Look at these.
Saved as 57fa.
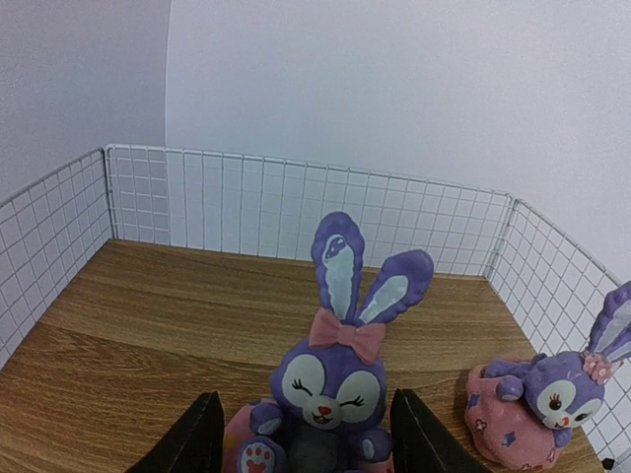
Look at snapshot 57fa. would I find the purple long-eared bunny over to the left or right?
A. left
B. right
B

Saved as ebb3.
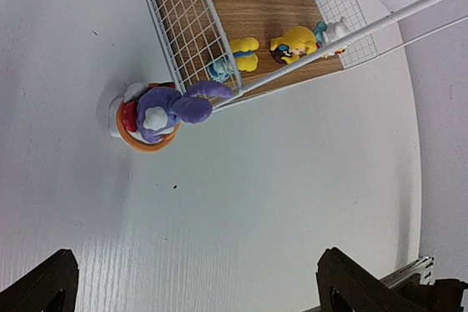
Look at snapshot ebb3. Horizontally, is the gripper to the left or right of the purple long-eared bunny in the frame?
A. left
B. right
B

